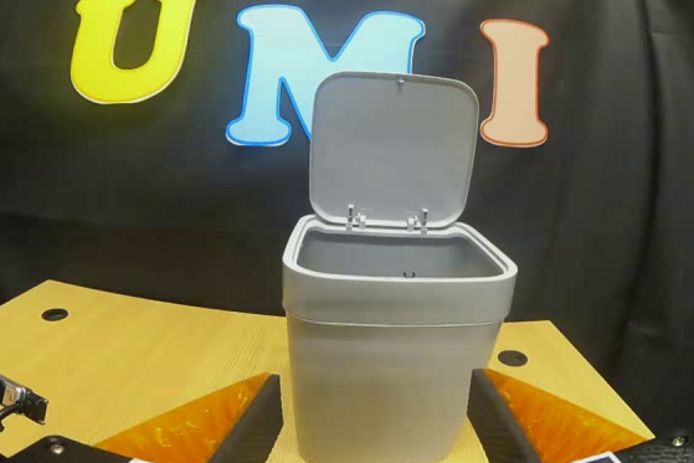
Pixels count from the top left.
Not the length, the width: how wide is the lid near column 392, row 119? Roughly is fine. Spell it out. nineteen centimetres
